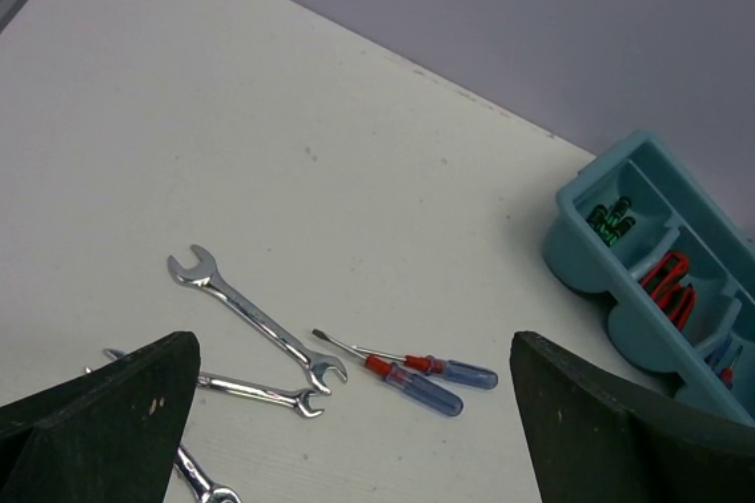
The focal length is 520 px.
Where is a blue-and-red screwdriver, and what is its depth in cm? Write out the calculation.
Location: (418, 387)
Endpoints: (313, 333), (461, 410)
Apparent span = √((461 − 313)² + (410 − 333)²) = 167 px
Actual span ≈ 15.5 cm
Depth = focal length × actual span ÷ apparent span = 520 × 15.5 ÷ 167 = 48.3 cm
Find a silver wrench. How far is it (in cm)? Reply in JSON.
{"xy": [212, 494], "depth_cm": 37.2}
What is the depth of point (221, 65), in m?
0.56
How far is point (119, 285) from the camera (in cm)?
41.0
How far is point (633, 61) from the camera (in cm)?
68.0
